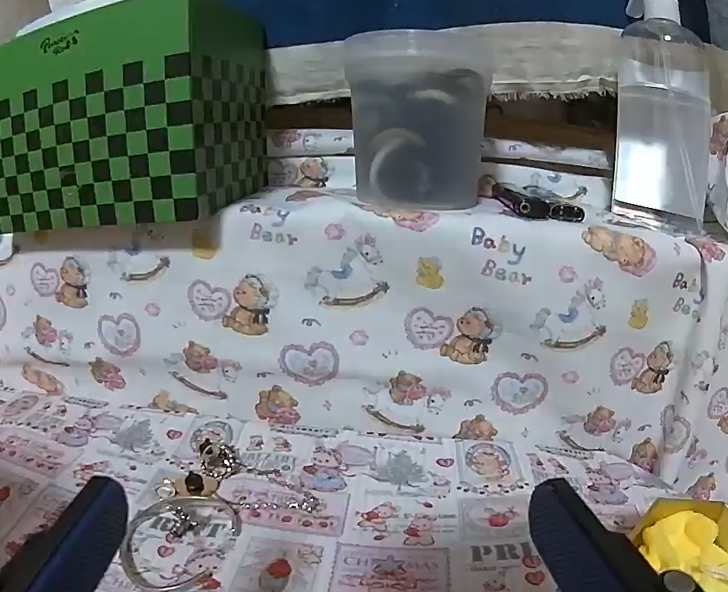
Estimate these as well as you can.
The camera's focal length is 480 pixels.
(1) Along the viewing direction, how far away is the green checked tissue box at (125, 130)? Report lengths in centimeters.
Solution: 22.4
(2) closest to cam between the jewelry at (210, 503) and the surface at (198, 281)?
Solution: jewelry at (210, 503)
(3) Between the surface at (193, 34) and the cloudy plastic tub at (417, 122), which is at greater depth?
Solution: cloudy plastic tub at (417, 122)
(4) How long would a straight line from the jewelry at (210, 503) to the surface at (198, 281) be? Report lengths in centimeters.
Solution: 12.9
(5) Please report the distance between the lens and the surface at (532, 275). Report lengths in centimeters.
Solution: 24.9
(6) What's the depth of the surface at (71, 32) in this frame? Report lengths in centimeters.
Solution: 20.3
